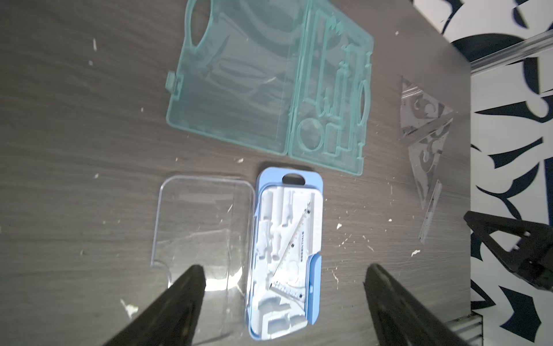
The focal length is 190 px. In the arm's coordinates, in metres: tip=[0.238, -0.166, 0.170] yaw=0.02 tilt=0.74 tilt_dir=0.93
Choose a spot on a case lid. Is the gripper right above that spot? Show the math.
Case lid: pixel (204, 218)
Spot straight below the gripper: (216, 224)
Gap right in the picture ≈ -0.014 m
Gap up in the picture ≈ 0.008 m
Picture right, in the arm's axes = (cos(yaw), sin(yaw)) = (cos(0.02), sin(0.02)) = (1.000, 0.020)
Picture up, in the arm's axes = (-sin(yaw), cos(yaw)) = (-0.020, 1.000)
Move = gap right × picture right + gap up × picture up = -0.014 × (1.000, 0.020) + 0.008 × (-0.020, 1.000) = (-0.014, 0.008) m
New position = tip + move = (0.238, -0.166) + (-0.014, 0.008) = (0.224, -0.158) m
Length of the move = √((-0.014)² + 0.008²) = 0.016 m
Lined up (within 0.02 m)? 0.016 < 0.02, so yes
